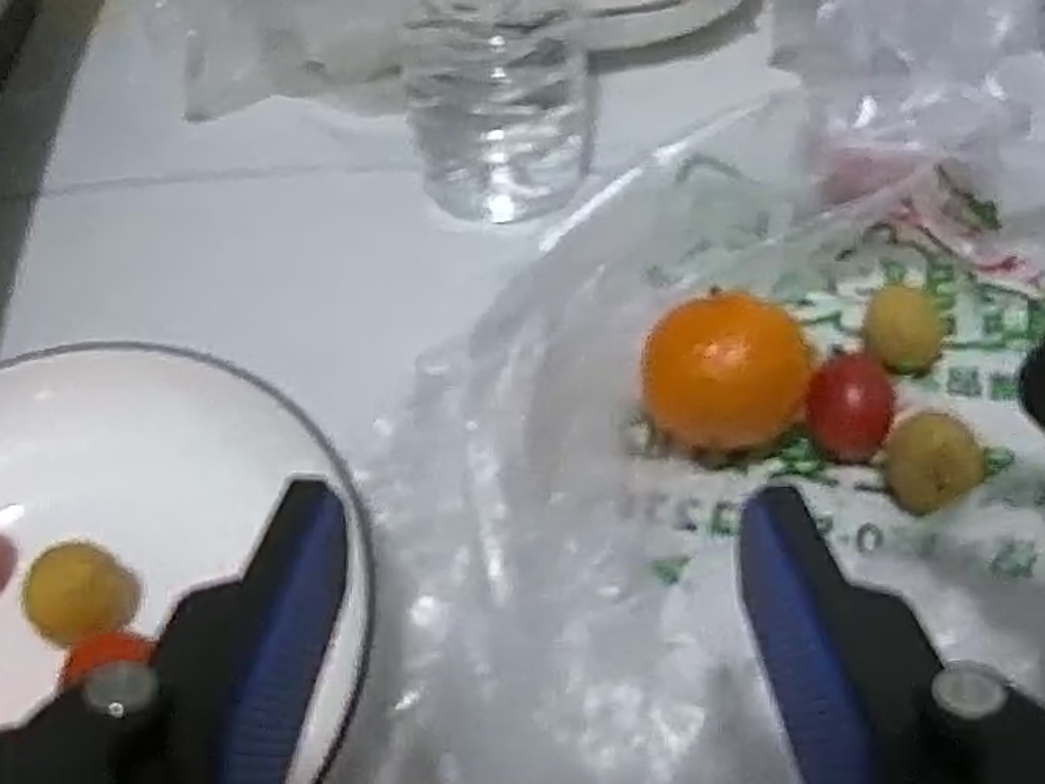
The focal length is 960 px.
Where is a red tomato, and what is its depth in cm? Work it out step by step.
Location: (850, 412)
Edge pixels: (850, 352), (850, 462)
Apparent span = 462 − 352 = 110 px
True span ≈ 2.9 cm
Depth = focal length × true span ÷ apparent span = 960 × 2.9 ÷ 110 = 25.3 cm
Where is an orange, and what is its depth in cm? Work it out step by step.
Location: (728, 362)
Edge pixels: (640, 371), (812, 371)
Apparent span = 812 − 640 = 172 px
True span ≈ 4.4 cm
Depth = focal length × true span ÷ apparent span = 960 × 4.4 ÷ 172 = 24.6 cm
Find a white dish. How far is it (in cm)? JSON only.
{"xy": [154, 454], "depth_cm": 24.8}
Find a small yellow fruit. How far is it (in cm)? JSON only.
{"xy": [901, 320], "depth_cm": 26.8}
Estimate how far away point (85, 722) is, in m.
0.070
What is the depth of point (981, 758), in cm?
6.5
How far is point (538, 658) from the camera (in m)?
0.206
